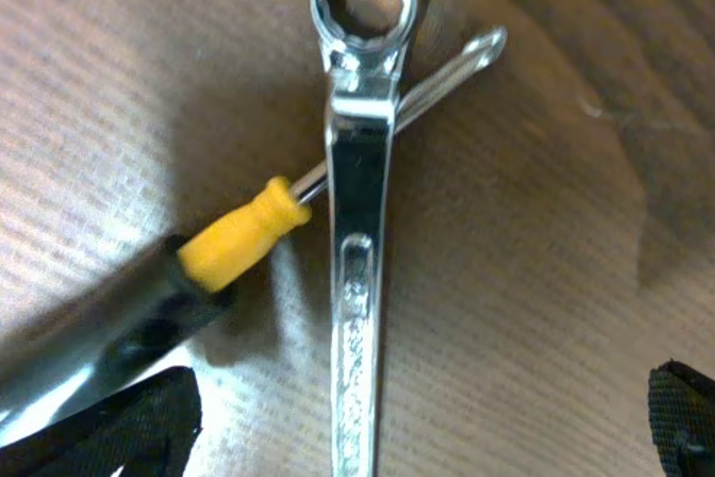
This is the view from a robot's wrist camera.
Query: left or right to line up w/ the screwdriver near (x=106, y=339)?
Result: Left
